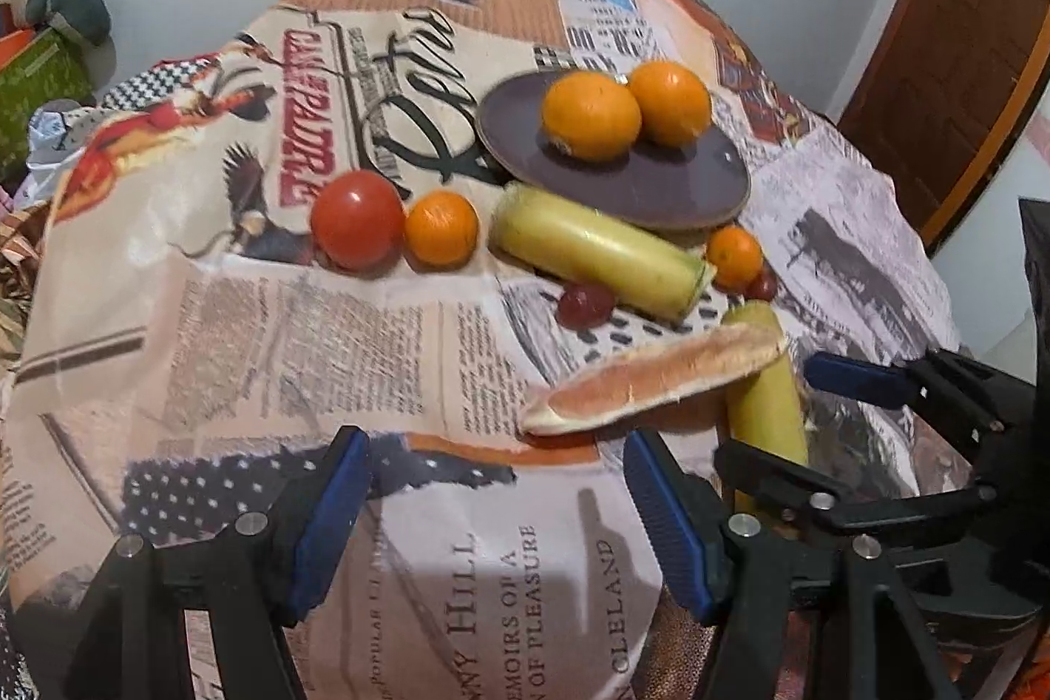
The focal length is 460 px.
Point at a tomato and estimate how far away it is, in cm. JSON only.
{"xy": [357, 217], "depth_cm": 19.8}
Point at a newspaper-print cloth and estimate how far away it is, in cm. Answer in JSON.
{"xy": [497, 641], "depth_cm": 11.2}
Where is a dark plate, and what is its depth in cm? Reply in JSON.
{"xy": [693, 187], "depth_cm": 28.2}
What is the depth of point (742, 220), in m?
0.268
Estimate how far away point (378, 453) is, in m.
0.147
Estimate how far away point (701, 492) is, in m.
0.083
